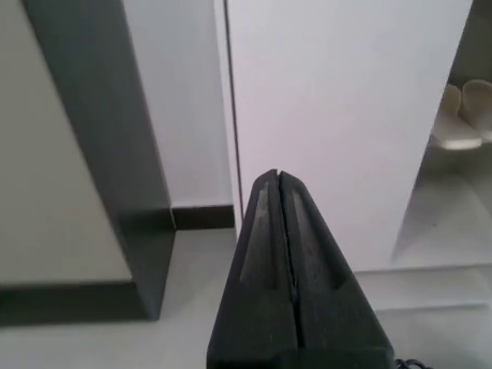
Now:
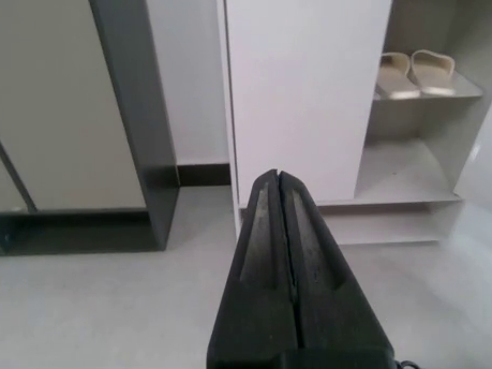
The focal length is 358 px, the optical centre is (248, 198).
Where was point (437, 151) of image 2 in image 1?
[487, 198]
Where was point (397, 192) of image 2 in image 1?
[441, 252]
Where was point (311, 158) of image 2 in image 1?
[339, 220]
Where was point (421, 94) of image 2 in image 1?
[483, 143]
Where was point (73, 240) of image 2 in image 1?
[47, 310]
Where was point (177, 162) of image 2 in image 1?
[172, 204]
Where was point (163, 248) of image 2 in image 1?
[156, 315]
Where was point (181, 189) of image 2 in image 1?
[178, 233]
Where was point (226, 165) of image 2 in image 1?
[230, 207]
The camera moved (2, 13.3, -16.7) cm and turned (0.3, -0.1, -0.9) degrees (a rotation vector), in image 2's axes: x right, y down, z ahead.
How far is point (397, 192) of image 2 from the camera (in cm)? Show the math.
Same point in image 1: (441, 252)
Lens distortion: small
Without the rotation = (441, 252) rotated by (-0.3, 0.1, 0.9) degrees = (441, 257)
Shift in y = 257 - 192 = 65 px
Pixels from centre = 257 - 198 = 59 px
Depth = (focal length * move down - pixels from centre * move ahead) / shift = (358 * 13.3 - 59 * (-16.7)) / 65 = (4761.4 - (-985.3)) / 65 = 5746.7 / 65 = 88.4 cm
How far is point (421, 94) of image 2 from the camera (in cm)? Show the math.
Same point in image 1: (483, 143)
Lens distortion: small
Without the rotation = (483, 143) rotated by (-0.3, 0.1, 0.9) degrees = (485, 149)
Shift in x = 485 - 421 = 64 px
Pixels from centre = 485 - 248 = 237 px
Depth = (focal length * move right - pixels from centre * move ahead) / shift = (358 * 2 - 237 * (-16.7)) / 64 = (716 - (-3957.9)) / 64 = 4673.9 / 64 = 73.0 cm
